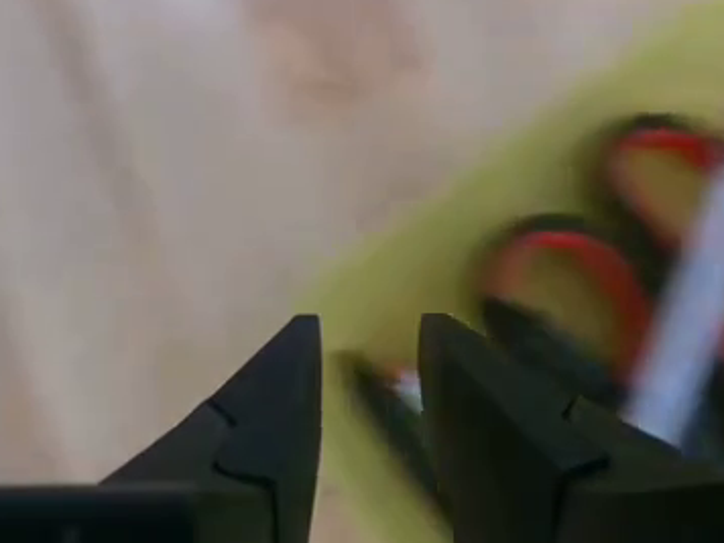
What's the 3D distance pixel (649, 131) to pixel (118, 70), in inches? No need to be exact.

approx. 6 inches

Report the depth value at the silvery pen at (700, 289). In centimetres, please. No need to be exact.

approx. 16 centimetres

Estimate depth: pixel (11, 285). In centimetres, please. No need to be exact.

approx. 19 centimetres

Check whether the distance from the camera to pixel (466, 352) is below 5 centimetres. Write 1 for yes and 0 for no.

0

